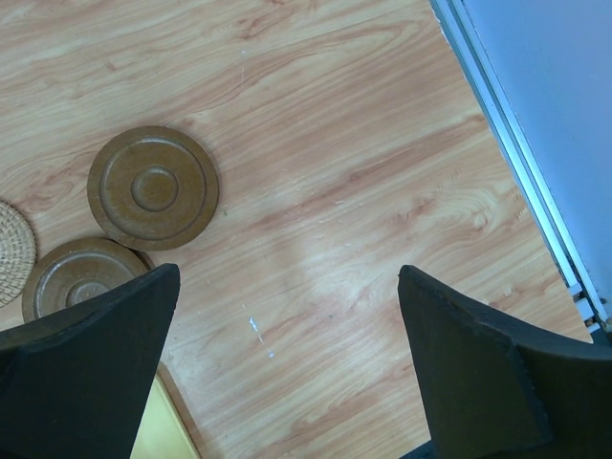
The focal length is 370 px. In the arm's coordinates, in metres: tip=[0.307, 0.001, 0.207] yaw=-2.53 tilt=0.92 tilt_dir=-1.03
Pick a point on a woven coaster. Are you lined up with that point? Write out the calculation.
Woven coaster: pixel (17, 243)
Where the gripper would land if lowered vertically: (275, 259)
Offset right in the image ≈ -0.221 m
Offset up in the image ≈ 0.014 m
Image right, in the arm's axes = (cos(yaw), sin(yaw)) = (cos(-2.53), sin(-2.53)) = (-0.819, -0.574)
Image up, in the arm's axes = (-sin(yaw), cos(yaw)) = (0.574, -0.819)
Move = offset right × image right + offset up × image up = -0.221 × (-0.819, -0.574) + 0.014 × (0.574, -0.819) = (0.189, 0.115) m
Target = tip + move = (0.307, 0.001) + (0.189, 0.115) = (0.496, 0.116) m
Distance to move = √(0.189² + 0.115²) = 0.221 m
Lined up (within 0.02 m)? 0.221 ≥ 0.02, so no
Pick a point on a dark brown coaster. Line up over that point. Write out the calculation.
Dark brown coaster: pixel (154, 182)
Where the gripper would land if lowered vertically: (275, 259)
Offset right in the image ≈ -0.106 m
Offset up in the image ≈ 0.068 m
Image right, in the arm's axes = (cos(yaw), sin(yaw)) = (cos(-2.53), sin(-2.53)) = (-0.819, -0.574)
Image up, in the arm's axes = (-sin(yaw), cos(yaw)) = (0.574, -0.819)
Move = offset right × image right + offset up × image up = -0.106 × (-0.819, -0.574) + 0.068 × (0.574, -0.819) = (0.126, 0.005) m
Target = tip + move = (0.307, 0.001) + (0.126, 0.005) = (0.433, 0.006) m
Distance to move = √(0.126² + 0.005²) = 0.126 m
Already lined up (within 0.02 m)? 0.126 ≥ 0.02, so no
